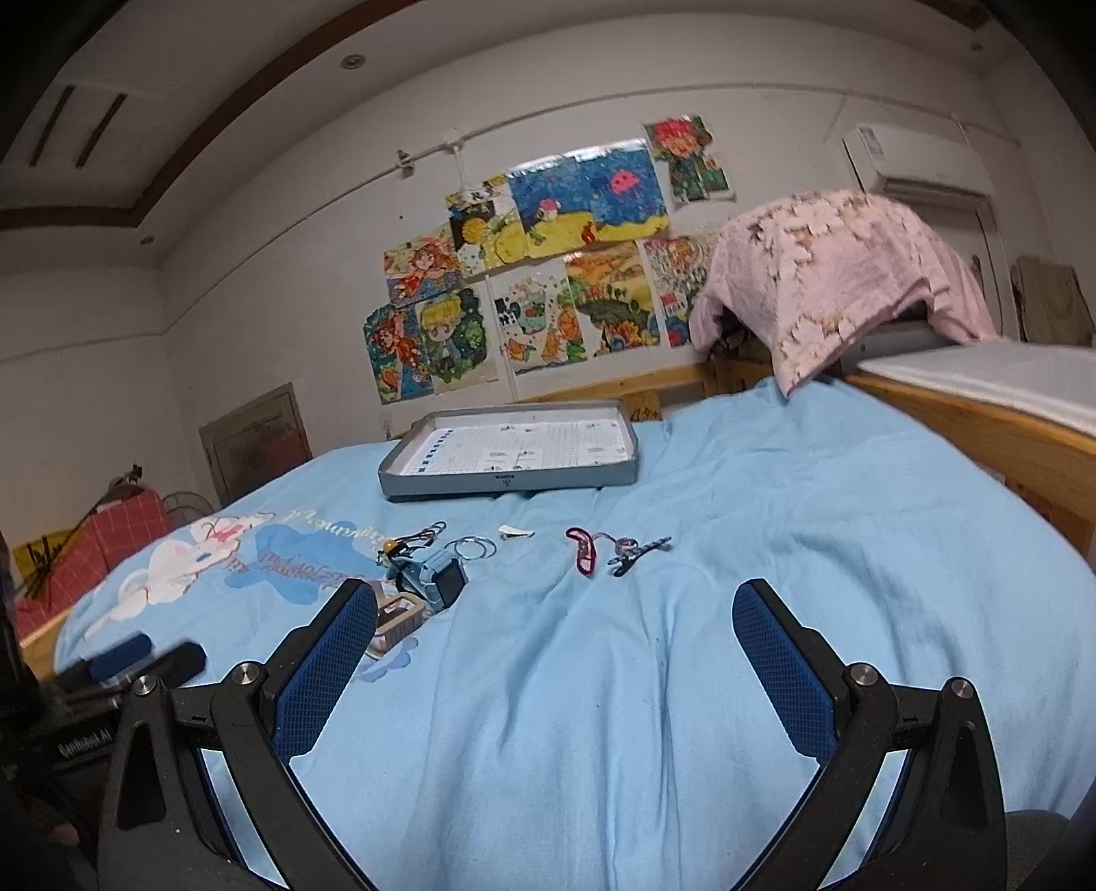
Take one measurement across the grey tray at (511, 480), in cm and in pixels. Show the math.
True span ~ 37.9 cm
Edges: (387, 457), (637, 440)
Span in pixels = sqrt((637 - 387)**2 + (457 - 440)**2) = 251 px
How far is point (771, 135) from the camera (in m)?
1.02
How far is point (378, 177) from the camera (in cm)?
131.6
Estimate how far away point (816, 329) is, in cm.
50.1
